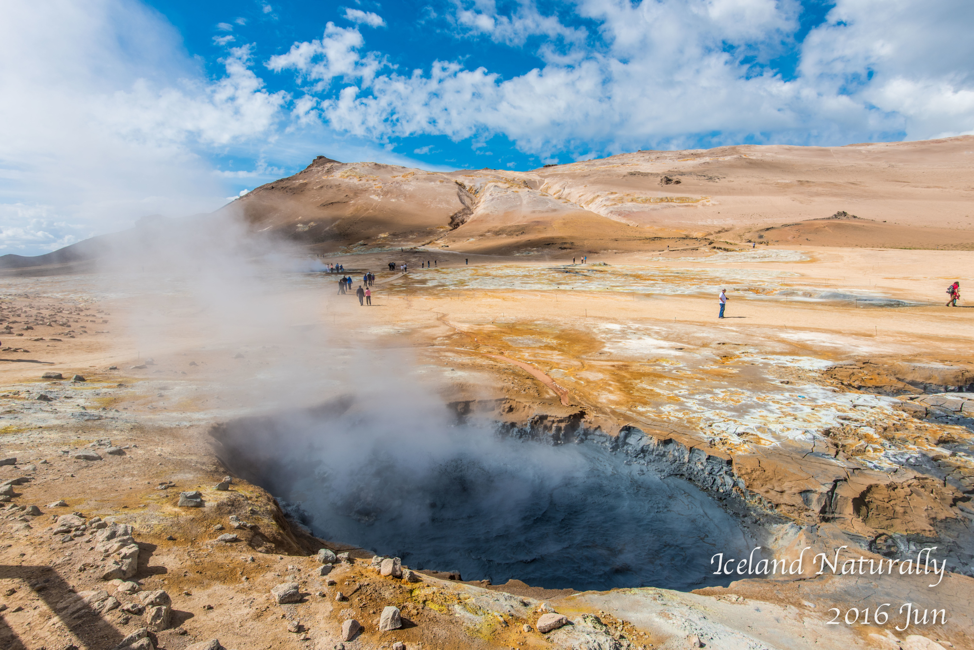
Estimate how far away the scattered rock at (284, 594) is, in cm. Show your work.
Edges: (271, 593), (301, 594)
Physical span ≈ 21.7 cm
Apparent span = √((301 − 271)² + (594 − 593)²) = 30 px
Focal length ≈ 450 px
Distance = focal length × physical span ÷ apparent span = 450 × 21.7 ÷ 30 = 325.5 cm
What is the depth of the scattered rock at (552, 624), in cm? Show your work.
Edges: (536, 628), (566, 616)
Physical span ≈ 23.4 cm
Apparent span = √((566 − 536)² + (628 − 616)²) = 32 px
Distance = focal length × physical span ÷ apparent span = 450 × 23.4 ÷ 32 = 329.1 cm
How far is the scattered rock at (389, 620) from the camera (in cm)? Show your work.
Edges: (390, 605), (390, 630)
Physical span ≈ 16.8 cm
Apparent span = 630 − 605 = 25 px
Distance = focal length × physical span ÷ apparent span = 450 × 16.8 ÷ 25 = 302.4 cm
